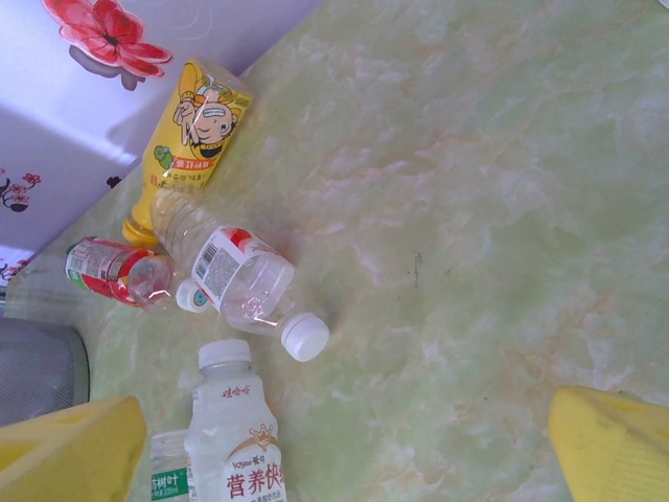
If a marble started at the small red-banded bottle near x=110, y=272 and rolled straight toward the left edge of the photo, would it cross the photo's centre line? Format: JSON
Answer: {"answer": "no"}
Which image half, left or right, should the arm drop a lid in so it is on the other side from the yellow bottle near x=193, y=136? Format: JSON
Answer: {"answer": "right"}
When the small red-banded bottle near x=110, y=272 is pulled away from the milky white-labelled bottle near x=235, y=450, which side of the small red-banded bottle near x=110, y=272 goes first, right or left? Format: JSON
Answer: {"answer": "left"}
If the green-labelled bottle near x=162, y=476 gets towed away from the middle of the image, which side goes first, left or right? Format: JSON
Answer: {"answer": "left"}
If y coordinates were measured upward from the bottom edge of the photo, which of the milky white-labelled bottle near x=235, y=450 or the yellow bottle near x=193, y=136 would have the larger y? Format: JSON
Answer: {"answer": "the yellow bottle"}
If this photo were flipped left-to-right, on which side would the green-labelled bottle near x=162, y=476 appear, left or right? Format: JSON
Answer: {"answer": "right"}
